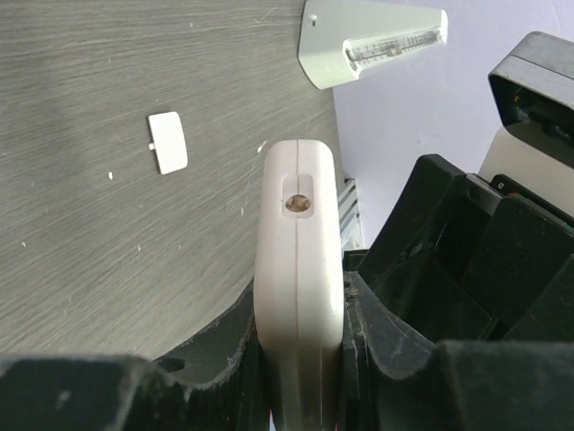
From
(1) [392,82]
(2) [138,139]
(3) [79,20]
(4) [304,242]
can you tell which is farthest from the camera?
(1) [392,82]

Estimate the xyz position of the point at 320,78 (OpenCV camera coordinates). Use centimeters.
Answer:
(5.1, -20.6, 67.9)

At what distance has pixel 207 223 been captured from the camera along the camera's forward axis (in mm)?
449

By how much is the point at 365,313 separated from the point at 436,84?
729mm

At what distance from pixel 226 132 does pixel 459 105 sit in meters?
0.451

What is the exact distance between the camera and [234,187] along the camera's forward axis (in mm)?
493

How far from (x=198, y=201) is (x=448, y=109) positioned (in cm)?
50.7

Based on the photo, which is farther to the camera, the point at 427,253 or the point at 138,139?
the point at 138,139

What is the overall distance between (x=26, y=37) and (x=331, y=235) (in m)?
0.276

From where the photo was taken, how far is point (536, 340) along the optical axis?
154 millimetres

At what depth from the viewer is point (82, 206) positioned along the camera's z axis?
317 millimetres

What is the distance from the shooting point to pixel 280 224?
91mm

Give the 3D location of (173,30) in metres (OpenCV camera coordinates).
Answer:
(-0.099, -0.162, 0.402)

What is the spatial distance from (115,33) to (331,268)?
1.067 feet

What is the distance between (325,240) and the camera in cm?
8.8

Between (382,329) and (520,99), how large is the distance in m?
0.118

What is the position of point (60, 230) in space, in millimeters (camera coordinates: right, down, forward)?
(-146, 10, 302)

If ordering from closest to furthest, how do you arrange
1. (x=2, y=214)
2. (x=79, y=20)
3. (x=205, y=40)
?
(x=2, y=214), (x=79, y=20), (x=205, y=40)

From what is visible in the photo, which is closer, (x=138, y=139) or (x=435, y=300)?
(x=435, y=300)

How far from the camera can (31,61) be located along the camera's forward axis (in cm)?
28.5

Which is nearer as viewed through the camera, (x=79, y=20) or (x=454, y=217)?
(x=454, y=217)

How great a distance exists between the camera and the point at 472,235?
19.5cm

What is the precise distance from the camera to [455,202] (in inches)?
7.69
